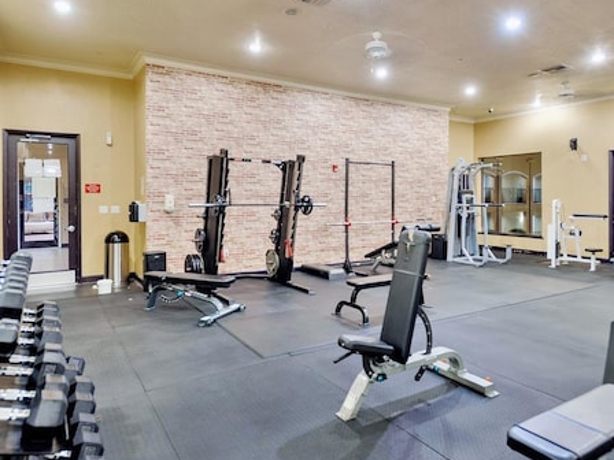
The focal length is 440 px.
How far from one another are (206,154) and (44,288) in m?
3.01

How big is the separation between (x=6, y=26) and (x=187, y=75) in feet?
7.49

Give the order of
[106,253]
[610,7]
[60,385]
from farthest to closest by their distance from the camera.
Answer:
[106,253], [610,7], [60,385]

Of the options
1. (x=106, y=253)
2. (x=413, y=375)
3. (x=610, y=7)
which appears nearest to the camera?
(x=413, y=375)

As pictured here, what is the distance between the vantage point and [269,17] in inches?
198

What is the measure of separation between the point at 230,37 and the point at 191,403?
4.64 metres

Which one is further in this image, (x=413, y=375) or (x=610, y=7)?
(x=610, y=7)

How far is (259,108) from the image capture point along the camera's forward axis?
733 cm

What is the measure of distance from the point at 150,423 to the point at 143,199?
463cm

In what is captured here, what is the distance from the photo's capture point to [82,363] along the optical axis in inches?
98.6

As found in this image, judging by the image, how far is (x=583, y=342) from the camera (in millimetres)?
3793

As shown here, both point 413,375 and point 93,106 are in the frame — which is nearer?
point 413,375

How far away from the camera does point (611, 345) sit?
216cm

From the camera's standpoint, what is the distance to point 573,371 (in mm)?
3179

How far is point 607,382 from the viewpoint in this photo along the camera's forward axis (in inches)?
85.1

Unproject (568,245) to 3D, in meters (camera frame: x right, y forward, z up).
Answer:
(5.58, 9.32, -0.33)

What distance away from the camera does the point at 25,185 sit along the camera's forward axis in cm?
664

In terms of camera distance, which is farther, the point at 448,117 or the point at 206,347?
the point at 448,117

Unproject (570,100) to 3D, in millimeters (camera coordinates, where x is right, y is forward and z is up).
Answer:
(5519, 9047, 2716)

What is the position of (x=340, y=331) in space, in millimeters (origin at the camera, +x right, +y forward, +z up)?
(319, 4144, -960)

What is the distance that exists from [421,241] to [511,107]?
28.4 ft

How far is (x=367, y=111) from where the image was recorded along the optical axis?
8.63m

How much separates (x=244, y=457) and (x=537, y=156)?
1002 cm
